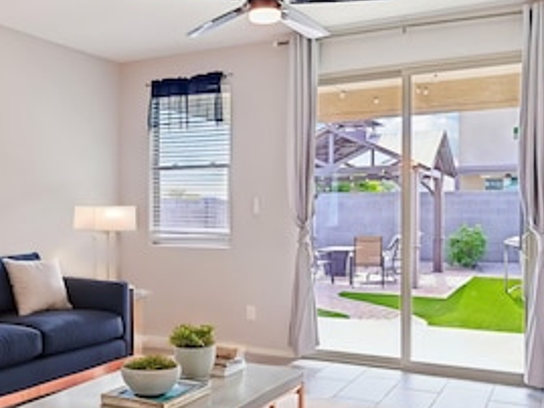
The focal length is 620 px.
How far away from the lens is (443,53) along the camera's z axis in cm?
490

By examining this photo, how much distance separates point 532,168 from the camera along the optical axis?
4501mm

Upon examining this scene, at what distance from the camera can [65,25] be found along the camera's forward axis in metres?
4.78

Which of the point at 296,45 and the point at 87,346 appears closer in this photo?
the point at 87,346

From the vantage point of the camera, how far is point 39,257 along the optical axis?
483cm

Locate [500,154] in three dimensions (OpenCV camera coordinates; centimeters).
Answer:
(169, -37, 483)

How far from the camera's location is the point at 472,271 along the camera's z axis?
495 cm

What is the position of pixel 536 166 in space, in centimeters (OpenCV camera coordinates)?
(182, -25, 449)

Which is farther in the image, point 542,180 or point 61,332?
point 542,180

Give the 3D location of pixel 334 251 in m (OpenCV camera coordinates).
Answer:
(0.51, 0.41, 5.31)

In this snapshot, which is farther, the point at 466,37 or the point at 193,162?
the point at 193,162

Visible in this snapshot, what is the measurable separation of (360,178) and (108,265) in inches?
96.7

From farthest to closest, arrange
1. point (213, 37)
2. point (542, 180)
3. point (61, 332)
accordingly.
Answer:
point (213, 37), point (542, 180), point (61, 332)

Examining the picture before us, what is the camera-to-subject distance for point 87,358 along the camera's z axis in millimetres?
3988

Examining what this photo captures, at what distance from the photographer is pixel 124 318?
436cm

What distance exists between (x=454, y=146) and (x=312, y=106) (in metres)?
1.15

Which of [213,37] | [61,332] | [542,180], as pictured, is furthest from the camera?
[213,37]

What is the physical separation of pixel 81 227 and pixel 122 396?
9.06 ft

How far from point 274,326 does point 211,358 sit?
262 centimetres

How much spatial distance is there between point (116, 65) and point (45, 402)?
4202 millimetres

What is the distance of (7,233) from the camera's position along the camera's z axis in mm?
4744

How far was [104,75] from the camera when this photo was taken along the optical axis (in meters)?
5.84

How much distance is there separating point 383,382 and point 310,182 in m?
1.66
